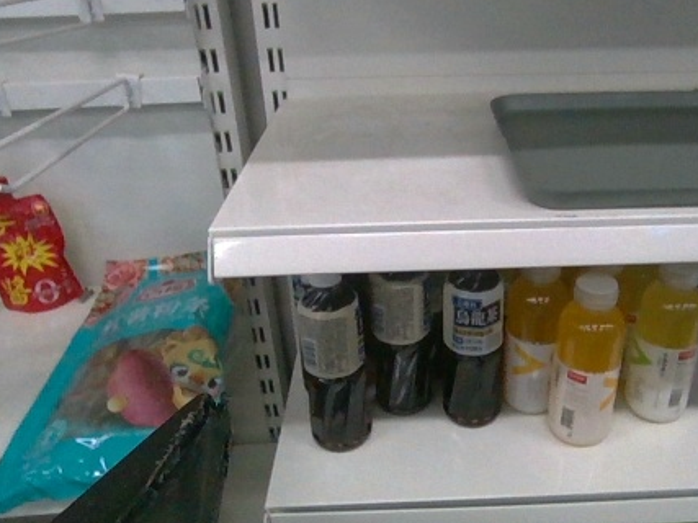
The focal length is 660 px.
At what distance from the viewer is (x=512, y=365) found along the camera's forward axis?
0.700 meters

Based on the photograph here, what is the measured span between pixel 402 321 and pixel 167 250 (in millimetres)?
389

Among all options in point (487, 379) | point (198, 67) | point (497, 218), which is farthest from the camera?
point (198, 67)

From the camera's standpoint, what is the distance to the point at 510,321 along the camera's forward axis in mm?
679

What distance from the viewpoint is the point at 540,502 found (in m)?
0.634

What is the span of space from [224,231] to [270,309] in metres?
0.492

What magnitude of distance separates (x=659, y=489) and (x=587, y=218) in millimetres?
323

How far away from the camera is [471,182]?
0.550 metres

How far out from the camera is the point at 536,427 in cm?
70.8

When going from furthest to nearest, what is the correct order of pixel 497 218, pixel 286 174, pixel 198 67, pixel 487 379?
pixel 198 67 > pixel 487 379 > pixel 286 174 > pixel 497 218

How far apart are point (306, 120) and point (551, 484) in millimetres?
461

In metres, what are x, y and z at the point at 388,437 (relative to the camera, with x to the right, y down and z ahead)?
(0.043, 0.192, 0.721)

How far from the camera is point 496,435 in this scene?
2.316ft

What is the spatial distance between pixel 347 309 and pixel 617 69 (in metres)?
0.446

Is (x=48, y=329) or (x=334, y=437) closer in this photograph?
(x=334, y=437)

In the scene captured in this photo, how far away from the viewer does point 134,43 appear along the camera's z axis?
784 mm

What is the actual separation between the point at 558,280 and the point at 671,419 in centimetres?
21.2

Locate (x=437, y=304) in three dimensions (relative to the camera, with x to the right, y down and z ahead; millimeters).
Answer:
(95, 46, 706)

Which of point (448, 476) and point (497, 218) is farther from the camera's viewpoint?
point (448, 476)

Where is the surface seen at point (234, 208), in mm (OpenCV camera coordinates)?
(-90, -43, 535)

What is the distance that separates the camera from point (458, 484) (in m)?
0.656

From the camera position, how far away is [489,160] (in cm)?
58.9

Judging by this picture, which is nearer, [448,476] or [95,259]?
[448,476]
